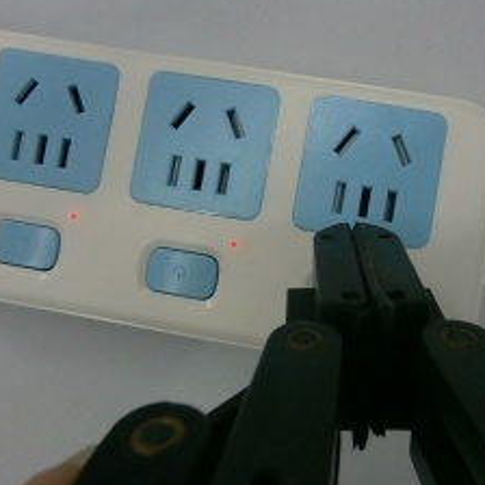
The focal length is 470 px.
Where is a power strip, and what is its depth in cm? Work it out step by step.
Position in the image: (102, 182)
Edges: (156, 327), (196, 62)
Size in the image = sqrt((196 - 156)**2 + (327 - 62)**2) = 268 px
True size ~ 6.9 cm
Depth = focal length * true size / size in the image = 470 * 6.9 / 268 = 12.1 cm
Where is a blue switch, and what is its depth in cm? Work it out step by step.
Position in the image: (24, 243)
Edges: (21, 267), (29, 224)
Size in the image = sqrt((29 - 21)**2 + (267 - 224)**2) = 44 px
True size ~ 1.1 cm
Depth = focal length * true size / size in the image = 470 * 1.1 / 44 = 11.8 cm
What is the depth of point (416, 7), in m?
0.150
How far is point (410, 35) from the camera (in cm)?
15.0
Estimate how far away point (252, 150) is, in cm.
11.9
